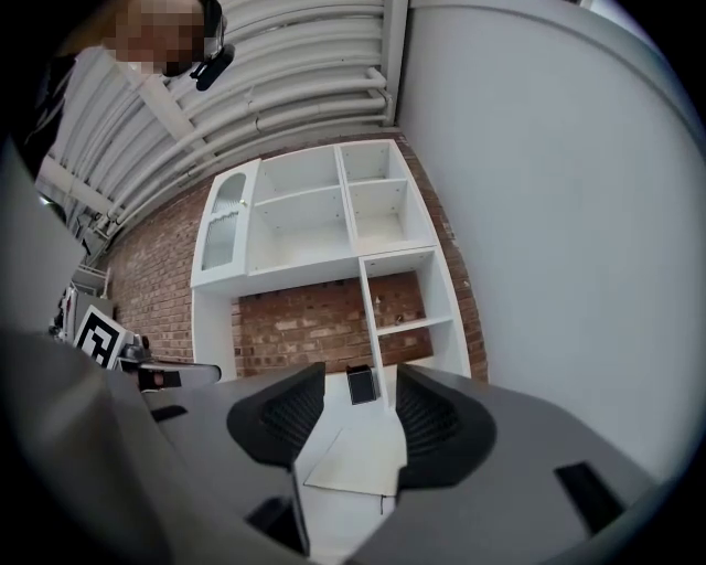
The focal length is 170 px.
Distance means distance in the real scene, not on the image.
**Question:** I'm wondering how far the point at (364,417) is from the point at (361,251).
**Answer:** Around 52.1 cm

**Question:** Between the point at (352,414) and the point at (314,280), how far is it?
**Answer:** Around 53.9 cm

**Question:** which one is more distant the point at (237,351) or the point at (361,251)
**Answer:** The point at (237,351)

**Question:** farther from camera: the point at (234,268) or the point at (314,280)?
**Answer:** The point at (314,280)

